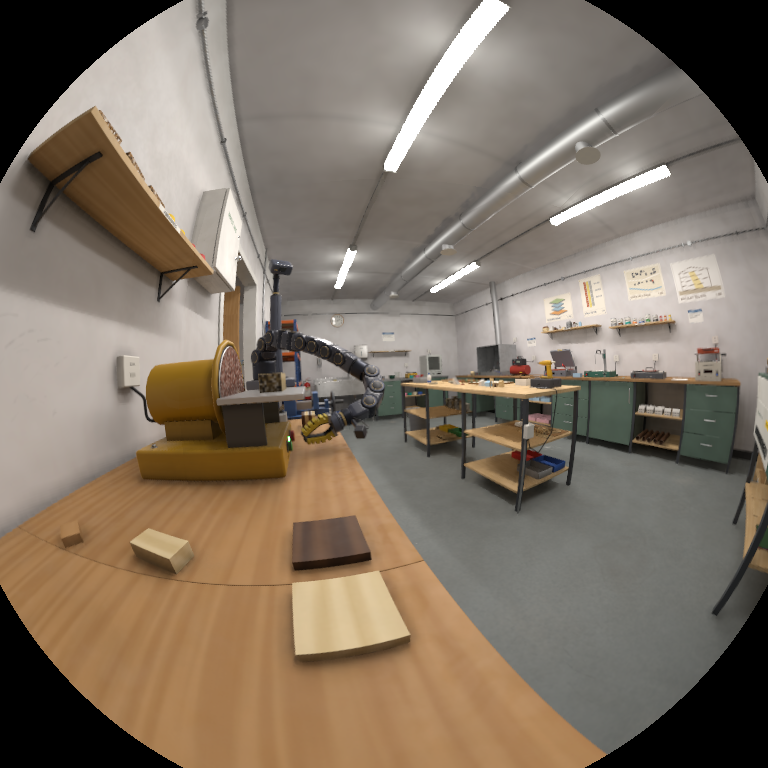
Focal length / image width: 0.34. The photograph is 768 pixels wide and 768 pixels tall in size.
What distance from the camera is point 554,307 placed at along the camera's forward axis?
3.58 metres

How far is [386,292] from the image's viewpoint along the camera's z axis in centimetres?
478.3

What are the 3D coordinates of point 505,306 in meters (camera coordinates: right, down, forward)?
(2.469, -1.575, 4.756)

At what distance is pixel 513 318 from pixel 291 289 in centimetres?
440.2

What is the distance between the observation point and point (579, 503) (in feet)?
4.71

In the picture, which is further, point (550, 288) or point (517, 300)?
point (517, 300)

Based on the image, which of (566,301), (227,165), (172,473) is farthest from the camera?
(566,301)

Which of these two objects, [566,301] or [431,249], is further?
[566,301]

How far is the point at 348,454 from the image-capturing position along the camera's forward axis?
1.954 feet

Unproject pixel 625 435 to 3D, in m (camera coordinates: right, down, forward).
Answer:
(2.769, 0.590, 2.043)

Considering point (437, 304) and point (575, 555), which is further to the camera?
point (437, 304)

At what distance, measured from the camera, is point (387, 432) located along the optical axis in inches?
173.31

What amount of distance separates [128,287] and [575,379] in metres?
3.97

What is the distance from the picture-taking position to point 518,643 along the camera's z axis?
0.55 m

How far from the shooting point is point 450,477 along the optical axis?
234.8 cm

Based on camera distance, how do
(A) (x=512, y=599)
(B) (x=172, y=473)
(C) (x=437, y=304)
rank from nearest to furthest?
(B) (x=172, y=473) < (A) (x=512, y=599) < (C) (x=437, y=304)

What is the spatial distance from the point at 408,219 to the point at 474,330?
12.683 feet

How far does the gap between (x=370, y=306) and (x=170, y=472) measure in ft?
19.45

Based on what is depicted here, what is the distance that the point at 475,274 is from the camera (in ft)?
14.32

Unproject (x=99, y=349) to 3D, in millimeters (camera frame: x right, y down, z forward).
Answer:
(-699, -85, 360)

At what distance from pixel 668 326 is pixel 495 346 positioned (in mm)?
3321

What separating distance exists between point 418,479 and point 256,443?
7.127ft

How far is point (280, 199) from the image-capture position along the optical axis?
1928mm
